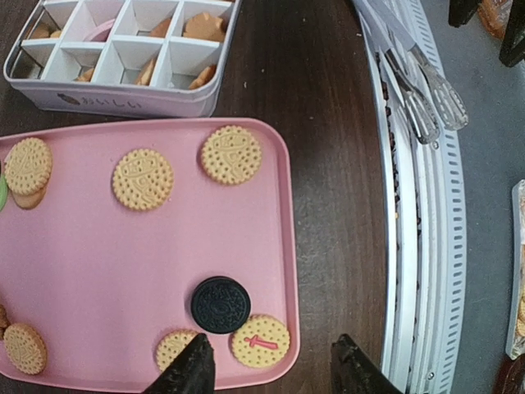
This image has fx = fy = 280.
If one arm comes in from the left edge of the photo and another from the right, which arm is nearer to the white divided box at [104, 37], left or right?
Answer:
left
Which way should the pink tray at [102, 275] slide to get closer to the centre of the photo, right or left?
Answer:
right
